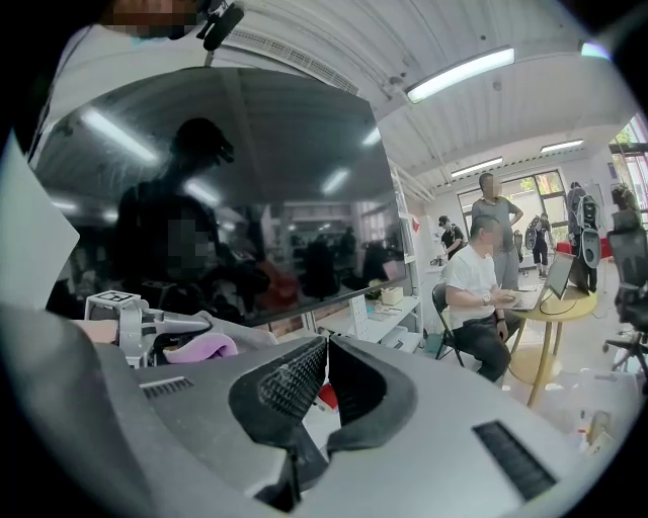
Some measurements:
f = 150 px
Input: Distance of the surface at column 361, row 197 from the lens?
[A] 15.6 inches [B] 27.2 inches
Output: [A]
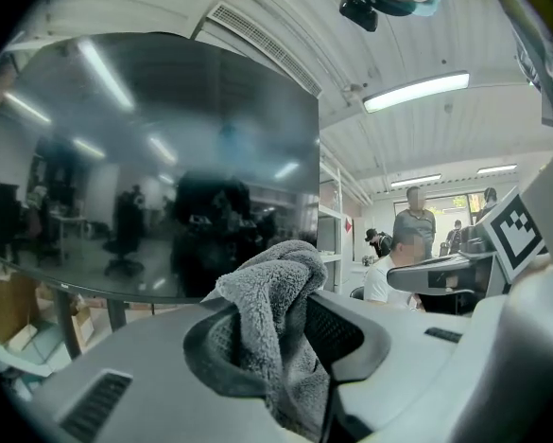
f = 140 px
Input: Distance of the surface at column 228, row 160 from the lens?
[A] 3.8 inches [B] 11.8 inches [C] 20.7 inches [D] 6.7 inches
Output: [B]
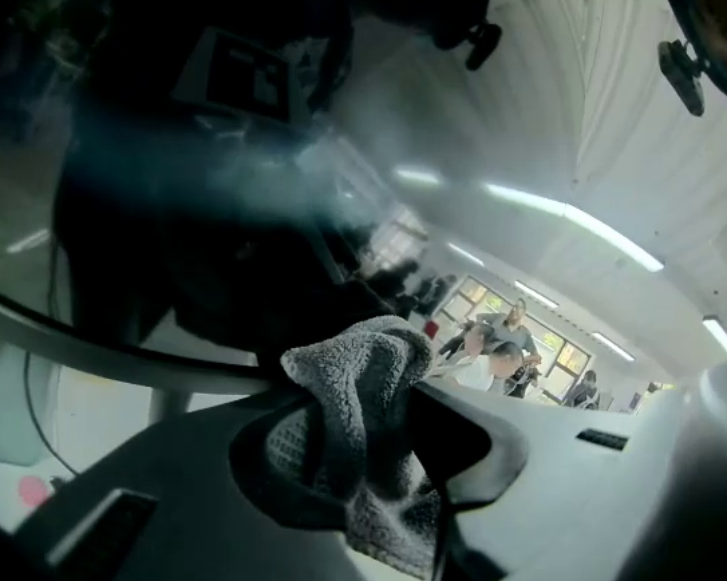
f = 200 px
Input: Distance of the surface at column 296, row 378 from the lens?
[A] 6.3 inches [B] 1.7 inches [C] 0.9 inches [D] 3.3 inches
Output: [D]
